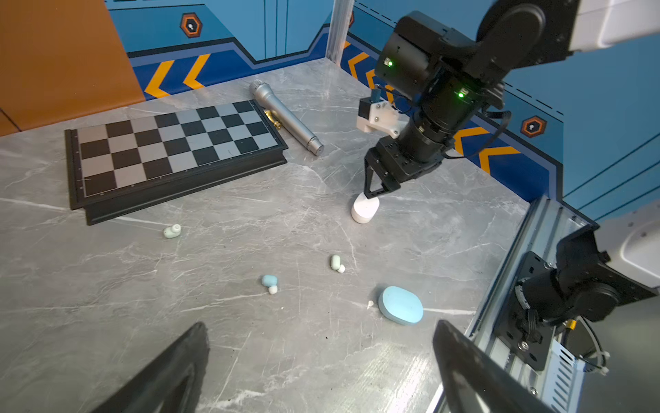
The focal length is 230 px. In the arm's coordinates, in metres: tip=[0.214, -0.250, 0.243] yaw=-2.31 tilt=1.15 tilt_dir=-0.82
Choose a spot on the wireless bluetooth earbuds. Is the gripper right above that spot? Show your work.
Wireless bluetooth earbuds: at (269, 283)
Spot straight below the gripper: (281, 379)
Offset right in the image: about -0.028 m
Offset up in the image: about 0.100 m
Image right, in the arm's axes = (cos(yaw), sin(yaw)) = (cos(-2.31), sin(-2.31)) = (-0.674, -0.739)
Image up, in the arm's axes = (-sin(yaw), cos(yaw)) = (0.739, -0.674)
Move = offset right * image right + offset up * image up = -0.028 * (-0.674, -0.739) + 0.100 * (0.739, -0.674) = (0.093, -0.047) m
New position = tip + move = (0.214, -0.250) + (0.093, -0.047) = (0.307, -0.297) m
Length of the move = sqrt(0.093^2 + (-0.047)^2) = 0.104 m
Lined up (within 0.02 m)? 0.104 >= 0.02, so no
